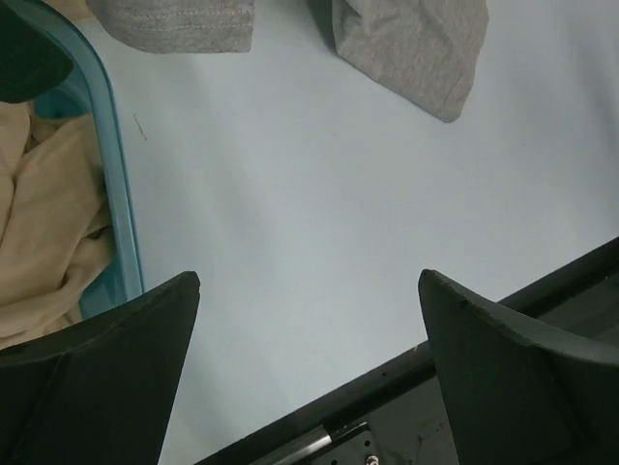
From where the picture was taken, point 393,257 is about 41.0 cm away.
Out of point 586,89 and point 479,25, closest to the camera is point 479,25.
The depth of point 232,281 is 36.7 cm.
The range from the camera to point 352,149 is 39.5 cm.
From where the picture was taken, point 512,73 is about 44.1 cm away.
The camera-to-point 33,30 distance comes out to 20.2 cm.
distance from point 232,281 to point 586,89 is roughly 49.1 cm
